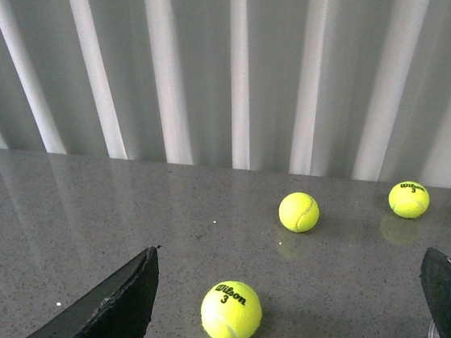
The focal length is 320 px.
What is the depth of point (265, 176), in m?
0.721
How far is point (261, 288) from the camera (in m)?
0.441
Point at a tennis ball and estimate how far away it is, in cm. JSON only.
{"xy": [230, 309], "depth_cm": 34.1}
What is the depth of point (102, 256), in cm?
48.1
